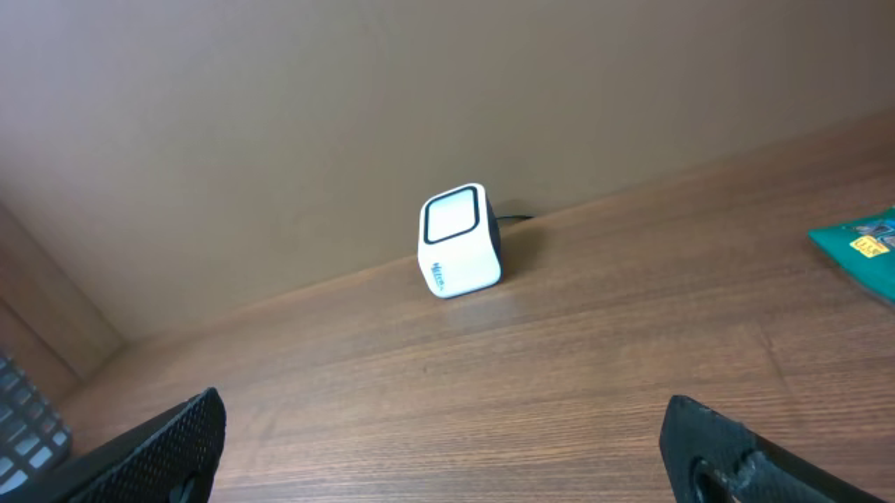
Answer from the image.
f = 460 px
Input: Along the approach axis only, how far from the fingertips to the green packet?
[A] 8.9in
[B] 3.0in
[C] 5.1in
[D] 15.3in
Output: A
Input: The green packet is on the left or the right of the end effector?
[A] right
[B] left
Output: A
